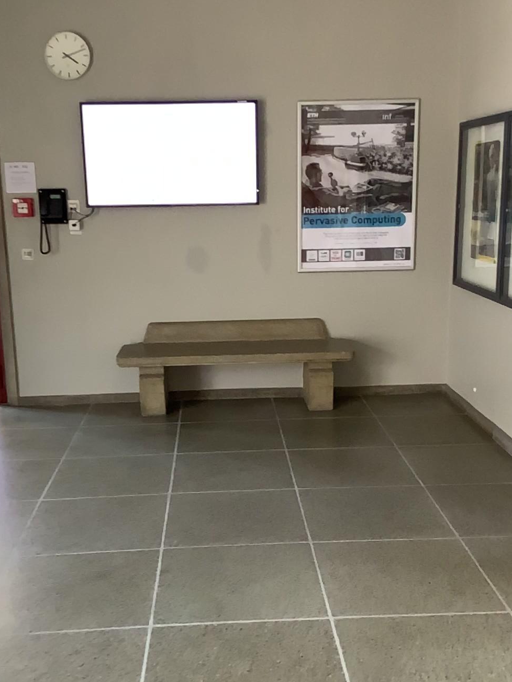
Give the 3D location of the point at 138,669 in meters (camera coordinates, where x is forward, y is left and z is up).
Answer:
(2.86, 0.40, -1.13)

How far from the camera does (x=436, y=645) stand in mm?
2965

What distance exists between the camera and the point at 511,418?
4888mm

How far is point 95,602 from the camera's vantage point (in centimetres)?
332

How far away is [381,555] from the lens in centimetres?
368

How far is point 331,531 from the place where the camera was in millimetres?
3940

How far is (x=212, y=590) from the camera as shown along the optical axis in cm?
339

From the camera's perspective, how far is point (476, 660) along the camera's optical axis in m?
2.87

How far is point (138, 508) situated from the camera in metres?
4.26

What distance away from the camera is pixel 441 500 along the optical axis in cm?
428
